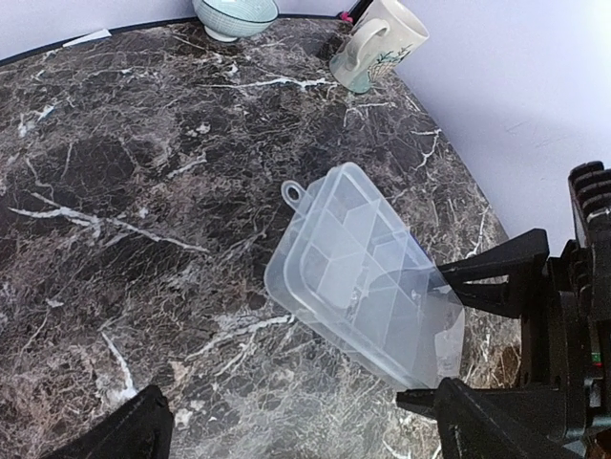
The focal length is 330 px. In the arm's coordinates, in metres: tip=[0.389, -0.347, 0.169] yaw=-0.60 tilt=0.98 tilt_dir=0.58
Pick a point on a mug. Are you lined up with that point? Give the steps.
Mug: at (389, 32)
Going straight down, the gripper lands at: (199, 388)
Offset right in the picture ≈ 0.152 m
Offset up in the picture ≈ 0.390 m
Picture right, in the arm's axes = (cos(yaw), sin(yaw)) = (cos(-0.60), sin(-0.60)) = (0.825, -0.565)
Picture up, in the arm's axes = (-sin(yaw), cos(yaw)) = (0.565, 0.825)
Move = offset right × picture right + offset up × picture up = 0.152 × (0.825, -0.565) + 0.390 × (0.565, 0.825) = (0.346, 0.236) m
New position = tip + move = (0.389, -0.347) + (0.346, 0.236) = (0.735, -0.111) m
Length of the move = √(0.346² + 0.236²) = 0.419 m
Lined up (within 0.02 m)? 0.419 ≥ 0.02, so no
